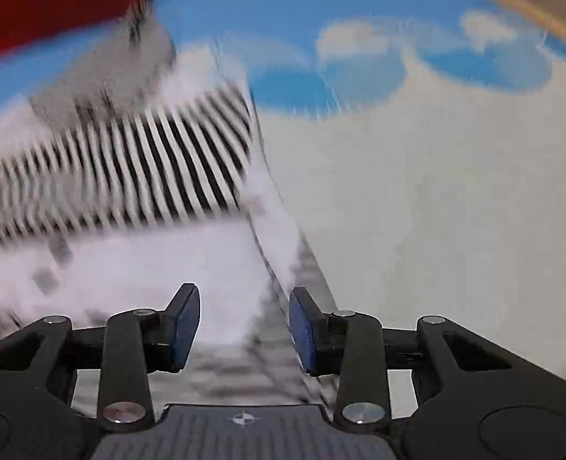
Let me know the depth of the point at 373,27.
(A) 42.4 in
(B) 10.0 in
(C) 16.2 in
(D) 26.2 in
D
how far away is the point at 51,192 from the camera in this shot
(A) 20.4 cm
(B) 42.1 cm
B
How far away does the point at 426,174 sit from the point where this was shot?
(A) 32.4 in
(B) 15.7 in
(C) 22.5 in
B
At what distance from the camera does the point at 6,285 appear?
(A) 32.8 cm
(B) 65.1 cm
A
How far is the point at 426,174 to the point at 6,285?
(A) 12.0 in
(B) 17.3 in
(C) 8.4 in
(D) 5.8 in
B
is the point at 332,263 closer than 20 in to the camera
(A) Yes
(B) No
A
